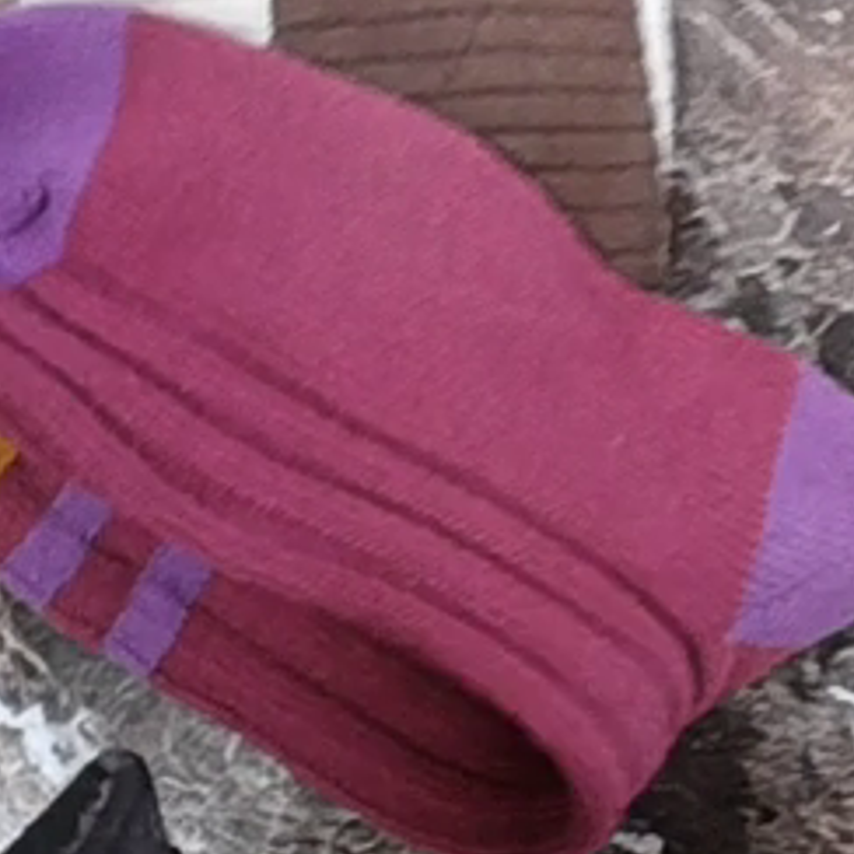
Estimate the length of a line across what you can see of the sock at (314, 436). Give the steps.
Real span ≈ 8.8 cm
Edge pixels: (171, 653), (498, 161)
Span in pixels = √((498 − 171)² + (653 − 161)²) = 591 px
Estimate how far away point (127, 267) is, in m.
0.165
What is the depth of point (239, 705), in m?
0.173
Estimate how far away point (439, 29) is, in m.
0.184
